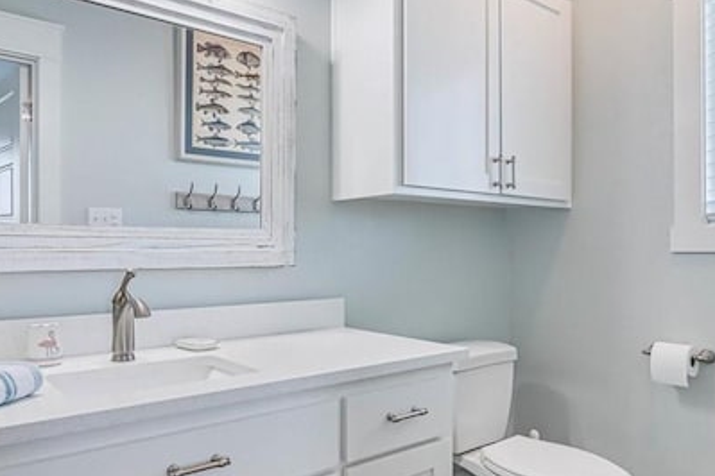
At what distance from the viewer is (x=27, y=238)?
138cm

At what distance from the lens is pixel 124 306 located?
4.53 feet

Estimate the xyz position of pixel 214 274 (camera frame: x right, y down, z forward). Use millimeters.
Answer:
(-423, 109, 1705)

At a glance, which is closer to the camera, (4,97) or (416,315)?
(4,97)

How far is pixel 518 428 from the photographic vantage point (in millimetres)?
2554

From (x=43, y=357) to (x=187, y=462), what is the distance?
19.8 inches

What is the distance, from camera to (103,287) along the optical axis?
150cm

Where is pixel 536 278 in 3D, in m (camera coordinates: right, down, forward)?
(0.76, 0.17, 2.51)

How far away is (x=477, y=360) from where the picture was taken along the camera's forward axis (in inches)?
79.9

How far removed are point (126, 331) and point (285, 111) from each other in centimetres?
84

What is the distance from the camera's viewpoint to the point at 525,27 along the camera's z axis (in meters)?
2.18

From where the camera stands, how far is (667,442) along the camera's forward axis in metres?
2.10

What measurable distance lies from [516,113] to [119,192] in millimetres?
1383

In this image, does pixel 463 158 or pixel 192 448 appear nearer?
pixel 192 448

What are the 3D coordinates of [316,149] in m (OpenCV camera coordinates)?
(-0.14, -0.29, 1.95)

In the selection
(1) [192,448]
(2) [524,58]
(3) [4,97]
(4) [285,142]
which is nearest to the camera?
(1) [192,448]

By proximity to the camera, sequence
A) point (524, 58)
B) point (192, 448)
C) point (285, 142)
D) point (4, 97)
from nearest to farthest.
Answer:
1. point (192, 448)
2. point (4, 97)
3. point (285, 142)
4. point (524, 58)

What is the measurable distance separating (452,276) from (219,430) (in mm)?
1449

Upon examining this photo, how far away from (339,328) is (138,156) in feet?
2.71

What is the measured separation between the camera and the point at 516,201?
2.18 m

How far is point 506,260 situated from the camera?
2618mm

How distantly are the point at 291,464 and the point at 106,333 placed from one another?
0.61 meters

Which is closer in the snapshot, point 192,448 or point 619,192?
point 192,448
